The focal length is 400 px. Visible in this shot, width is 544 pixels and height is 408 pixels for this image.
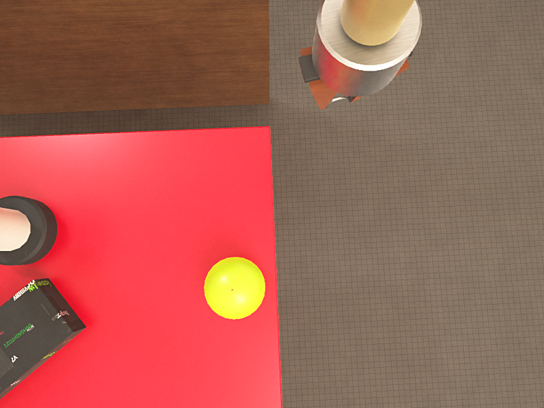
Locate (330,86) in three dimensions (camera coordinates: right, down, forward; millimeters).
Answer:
(48, -96, 328)

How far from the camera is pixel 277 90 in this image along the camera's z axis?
127.4 cm

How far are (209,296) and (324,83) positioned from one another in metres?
0.299

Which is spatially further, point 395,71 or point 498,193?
point 498,193

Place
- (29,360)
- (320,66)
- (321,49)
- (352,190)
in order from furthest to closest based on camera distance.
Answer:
(352,190) > (29,360) > (320,66) > (321,49)

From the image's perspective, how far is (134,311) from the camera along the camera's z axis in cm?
55.5

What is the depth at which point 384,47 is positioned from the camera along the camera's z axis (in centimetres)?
27.8

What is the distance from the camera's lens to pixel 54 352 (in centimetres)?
53.9

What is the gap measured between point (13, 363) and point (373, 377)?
37.66 inches

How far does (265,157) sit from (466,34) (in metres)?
1.076

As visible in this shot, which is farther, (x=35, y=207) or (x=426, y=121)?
(x=426, y=121)

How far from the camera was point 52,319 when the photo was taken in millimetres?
517

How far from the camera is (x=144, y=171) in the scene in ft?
1.902

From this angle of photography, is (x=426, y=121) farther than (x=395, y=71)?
Yes

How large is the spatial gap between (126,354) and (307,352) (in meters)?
0.735

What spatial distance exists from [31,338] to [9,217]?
0.517 feet

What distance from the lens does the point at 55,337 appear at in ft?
1.686

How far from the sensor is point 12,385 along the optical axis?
0.522 m

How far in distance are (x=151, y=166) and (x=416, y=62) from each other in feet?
3.391

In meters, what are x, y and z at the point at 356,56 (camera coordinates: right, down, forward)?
(0.059, -0.103, 0.278)

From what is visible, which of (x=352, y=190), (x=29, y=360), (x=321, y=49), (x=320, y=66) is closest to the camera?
(x=321, y=49)

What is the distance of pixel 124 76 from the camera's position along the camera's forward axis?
3.394 feet

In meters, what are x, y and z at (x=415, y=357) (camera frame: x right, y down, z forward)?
(0.420, 0.450, 1.176)
